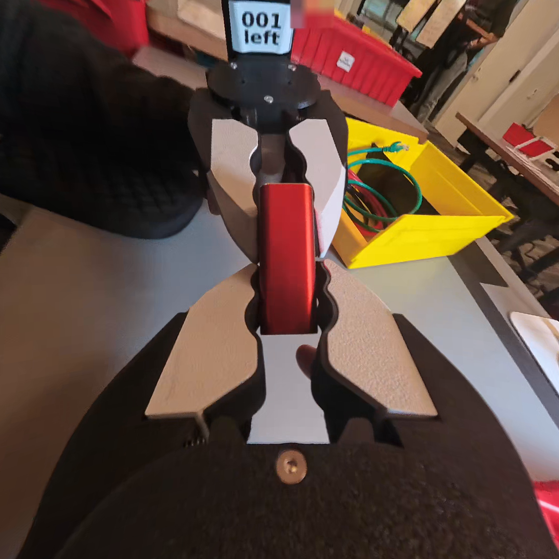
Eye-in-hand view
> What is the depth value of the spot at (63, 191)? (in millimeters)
approximately 237 millimeters
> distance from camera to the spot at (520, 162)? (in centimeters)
approximately 145.3 centimeters
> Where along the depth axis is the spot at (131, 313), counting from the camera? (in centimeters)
approximately 21.1 centimeters
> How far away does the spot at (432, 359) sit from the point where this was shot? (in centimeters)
approximately 7.3 centimeters
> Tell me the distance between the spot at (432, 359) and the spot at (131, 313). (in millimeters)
approximately 211 millimeters
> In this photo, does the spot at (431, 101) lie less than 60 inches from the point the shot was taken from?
no
